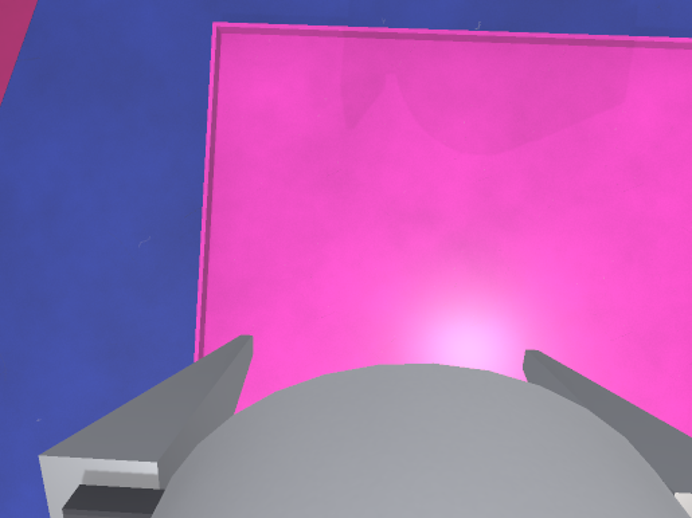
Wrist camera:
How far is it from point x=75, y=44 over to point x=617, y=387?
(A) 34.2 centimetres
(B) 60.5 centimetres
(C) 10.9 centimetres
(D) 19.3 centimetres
A
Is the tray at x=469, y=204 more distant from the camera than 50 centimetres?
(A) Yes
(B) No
B
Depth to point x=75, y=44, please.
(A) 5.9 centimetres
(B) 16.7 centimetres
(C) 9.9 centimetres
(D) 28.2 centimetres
D
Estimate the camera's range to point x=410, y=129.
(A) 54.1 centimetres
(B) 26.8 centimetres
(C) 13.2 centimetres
B
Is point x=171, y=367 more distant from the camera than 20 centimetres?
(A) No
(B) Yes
B
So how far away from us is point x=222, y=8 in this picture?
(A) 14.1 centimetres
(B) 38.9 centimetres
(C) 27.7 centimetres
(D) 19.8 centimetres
C
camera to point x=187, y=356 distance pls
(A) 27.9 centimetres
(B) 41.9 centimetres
A
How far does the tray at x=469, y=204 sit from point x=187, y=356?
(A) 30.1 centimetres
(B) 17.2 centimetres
B
